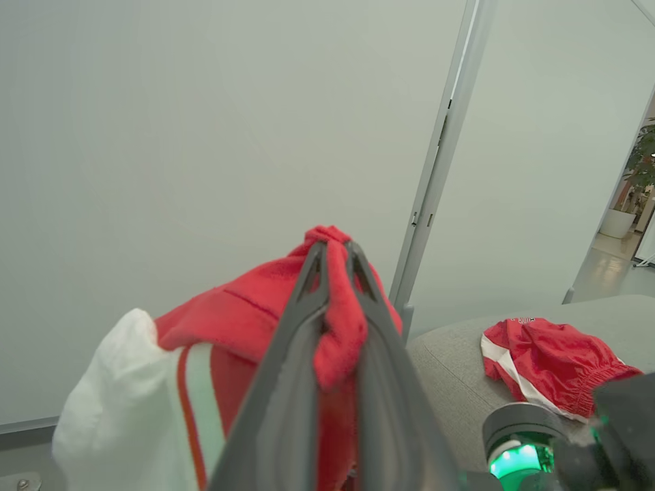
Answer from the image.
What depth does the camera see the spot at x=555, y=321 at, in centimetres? Depth: 69.4cm.
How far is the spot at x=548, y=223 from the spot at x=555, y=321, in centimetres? Approximately 55.7cm.
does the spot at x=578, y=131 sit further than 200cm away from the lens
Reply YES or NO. NO
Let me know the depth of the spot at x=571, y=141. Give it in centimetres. About 101.5cm.
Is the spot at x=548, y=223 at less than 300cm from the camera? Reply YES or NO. YES
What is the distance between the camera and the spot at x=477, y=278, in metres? 1.033m or so.
